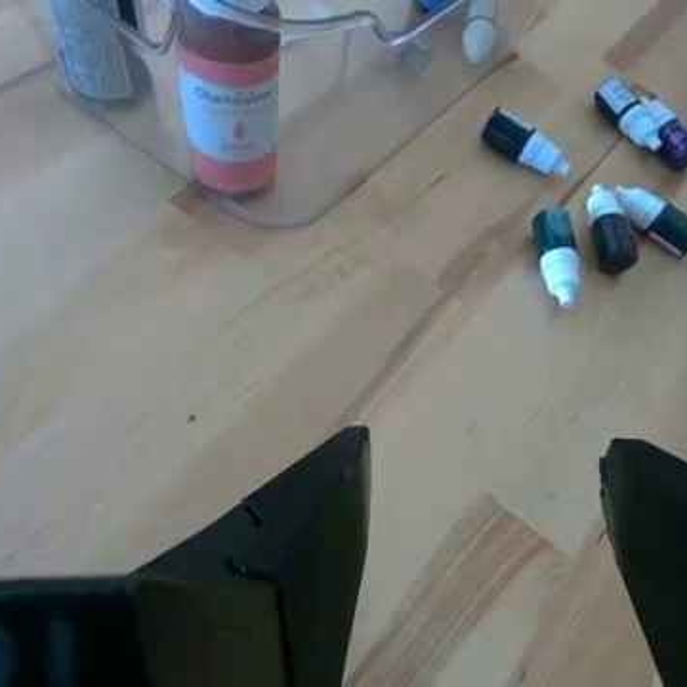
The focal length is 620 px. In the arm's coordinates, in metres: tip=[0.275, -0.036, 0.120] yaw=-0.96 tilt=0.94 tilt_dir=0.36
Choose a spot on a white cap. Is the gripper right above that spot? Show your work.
White cap: at (642, 203)
Spot straight below the gripper: (355, 582)
Gap right in the image ≈ 0.128 m
Gap up in the image ≈ 0.183 m
Image right, in the arm's axes = (cos(yaw), sin(yaw)) = (cos(-0.96), sin(-0.96)) = (0.574, -0.819)
Image up, in the arm's axes = (-sin(yaw), cos(yaw)) = (0.819, 0.574)
Move = gap right * image right + gap up * image up = 0.128 * (0.574, -0.819) + 0.183 * (0.819, 0.574) = (0.223, 0.000) m
Goal = tip + move = (0.275, -0.036) + (0.223, 0.000) = (0.498, -0.036) m
Distance to move = sqrt(0.223^2 + 0.000^2) = 0.223 m
Lined up (within 0.02 m)? 0.223 >= 0.02, so no
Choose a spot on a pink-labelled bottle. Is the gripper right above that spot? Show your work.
Pink-labelled bottle: at (226, 48)
Spot straight below the gripper: (355, 582)
Gap right in the image ≈ -0.070 m
Gap up in the image ≈ 0.154 m
Image right, in the arm's axes = (cos(yaw), sin(yaw)) = (cos(-0.96), sin(-0.96)) = (0.574, -0.819)
Image up, in the arm's axes = (-sin(yaw), cos(yaw)) = (0.819, 0.574)
Move = gap right * image right + gap up * image up = -0.070 * (0.574, -0.819) + 0.154 * (0.819, 0.574) = (0.086, 0.146) m
Goal = tip + move = (0.275, -0.036) + (0.086, 0.146) = (0.361, 0.110) m
Distance to move = sqrt(0.086^2 + 0.146^2) = 0.169 m
Lined up (within 0.02 m)? 0.169 >= 0.02, so no
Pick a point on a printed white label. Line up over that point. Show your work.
Printed white label: at (229, 113)
Spot straight below the gripper: (355, 582)
Gap right in the image ≈ -0.067 m
Gap up in the image ≈ 0.153 m
Image right, in the arm's axes = (cos(yaw), sin(yaw)) = (cos(-0.96), sin(-0.96)) = (0.574, -0.819)
Image up, in the arm's axes = (-sin(yaw), cos(yaw)) = (0.819, 0.574)
Move = gap right * image right + gap up * image up = -0.067 * (0.574, -0.819) + 0.153 * (0.819, 0.574) = (0.087, 0.143) m
Goal = tip + move = (0.275, -0.036) + (0.087, 0.143) = (0.362, 0.107) m
Distance to move = sqrt(0.087^2 + 0.143^2) = 0.167 m
Lined up before moving (within 0.02 m)? 0.167 >= 0.02, so no
